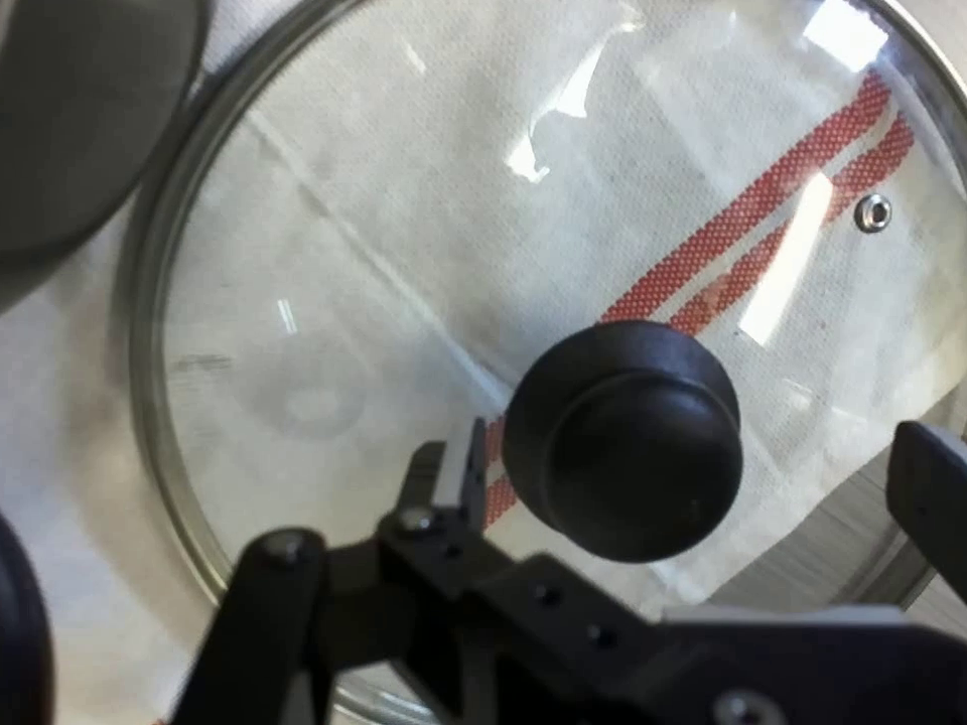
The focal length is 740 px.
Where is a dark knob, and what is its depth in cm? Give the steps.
Position in the image: (622, 434)
Edge pixels: (622, 322), (622, 561)
Span in pixels = 561 - 322 = 239 px
Actual span ~ 5.3 cm
Depth = focal length * actual span / span in pixels = 740 * 5.3 / 239 = 16.4 cm
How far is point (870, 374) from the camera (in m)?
0.223
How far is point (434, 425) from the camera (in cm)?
21.4
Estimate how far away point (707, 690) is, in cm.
7.6
